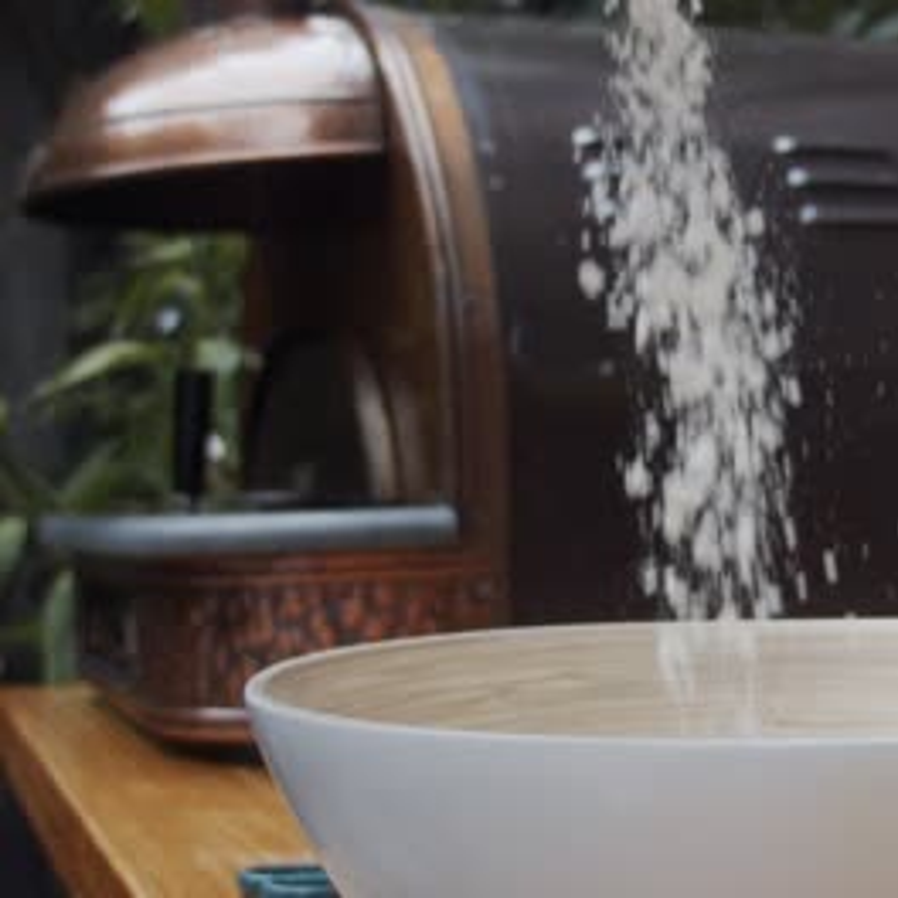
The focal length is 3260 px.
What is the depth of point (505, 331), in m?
2.231
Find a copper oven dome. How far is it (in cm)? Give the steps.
Location: (215, 127)
Edges: (25, 181), (375, 83)
Size in the image = √((375 − 25)² + (181 − 83)²) = 363 px
Real size ≈ 26.2 cm
Distance = focal length × real size / size in the image = 3260 × 26.2 / 363 = 235.3 cm
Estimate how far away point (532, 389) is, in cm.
223.0
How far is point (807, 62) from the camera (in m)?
2.496
